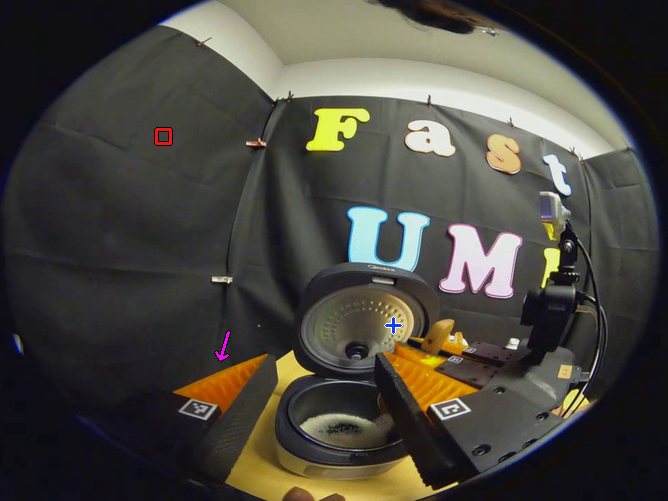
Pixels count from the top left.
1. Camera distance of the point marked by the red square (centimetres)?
49.0 centimetres
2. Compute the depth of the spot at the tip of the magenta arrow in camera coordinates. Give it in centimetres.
84.4 centimetres
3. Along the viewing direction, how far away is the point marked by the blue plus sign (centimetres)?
34.4 centimetres
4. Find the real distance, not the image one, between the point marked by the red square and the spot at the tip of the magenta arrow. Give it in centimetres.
110.0 centimetres
